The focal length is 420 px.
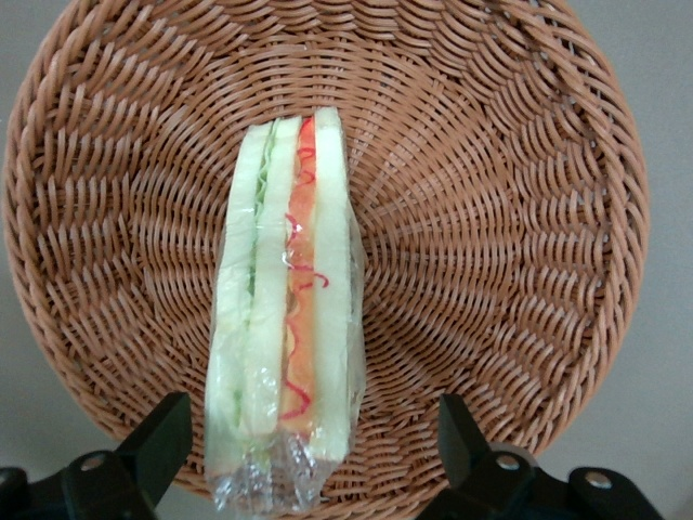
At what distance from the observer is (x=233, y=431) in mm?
132

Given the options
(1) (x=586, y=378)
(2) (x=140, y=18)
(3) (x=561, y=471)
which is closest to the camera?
(2) (x=140, y=18)

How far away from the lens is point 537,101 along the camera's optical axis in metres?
0.18

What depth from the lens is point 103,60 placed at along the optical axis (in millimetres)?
182

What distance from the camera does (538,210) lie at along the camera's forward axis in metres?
0.21

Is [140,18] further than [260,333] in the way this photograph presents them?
Yes

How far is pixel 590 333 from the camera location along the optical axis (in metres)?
0.19

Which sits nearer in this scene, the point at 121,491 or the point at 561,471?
the point at 121,491

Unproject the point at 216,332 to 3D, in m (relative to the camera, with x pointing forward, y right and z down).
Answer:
(0.147, -0.047, 0.023)

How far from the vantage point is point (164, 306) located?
249 millimetres

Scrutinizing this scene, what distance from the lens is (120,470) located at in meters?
0.10

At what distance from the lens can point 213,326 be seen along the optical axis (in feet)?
0.49

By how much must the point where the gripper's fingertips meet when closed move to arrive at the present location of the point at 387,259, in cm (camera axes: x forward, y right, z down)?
(6.8, 3.3, -5.6)

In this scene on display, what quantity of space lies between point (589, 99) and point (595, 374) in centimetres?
12.2

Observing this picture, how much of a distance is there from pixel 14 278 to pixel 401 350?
0.20m

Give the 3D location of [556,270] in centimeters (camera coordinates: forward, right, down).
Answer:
(20.9, 10.3, 0.2)

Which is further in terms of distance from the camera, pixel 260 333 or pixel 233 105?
pixel 233 105

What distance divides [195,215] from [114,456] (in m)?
0.15

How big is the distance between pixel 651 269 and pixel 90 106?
30.5 cm

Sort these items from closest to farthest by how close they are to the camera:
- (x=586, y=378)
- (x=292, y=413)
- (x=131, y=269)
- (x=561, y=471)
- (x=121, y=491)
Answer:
(x=121, y=491) < (x=292, y=413) < (x=586, y=378) < (x=131, y=269) < (x=561, y=471)

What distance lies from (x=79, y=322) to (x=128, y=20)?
0.15 metres

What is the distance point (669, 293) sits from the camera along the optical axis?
0.788 feet

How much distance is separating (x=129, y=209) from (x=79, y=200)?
0.03 metres

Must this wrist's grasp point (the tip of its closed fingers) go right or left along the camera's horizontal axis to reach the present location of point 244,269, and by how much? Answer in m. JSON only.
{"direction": "left", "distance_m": 0.027}

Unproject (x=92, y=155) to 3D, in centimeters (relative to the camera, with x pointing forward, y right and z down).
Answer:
(20.7, -12.8, -5.5)

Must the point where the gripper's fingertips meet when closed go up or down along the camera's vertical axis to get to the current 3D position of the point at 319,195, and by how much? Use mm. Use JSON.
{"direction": "up", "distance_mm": 80}

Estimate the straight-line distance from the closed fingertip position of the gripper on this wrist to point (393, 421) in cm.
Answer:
10.7
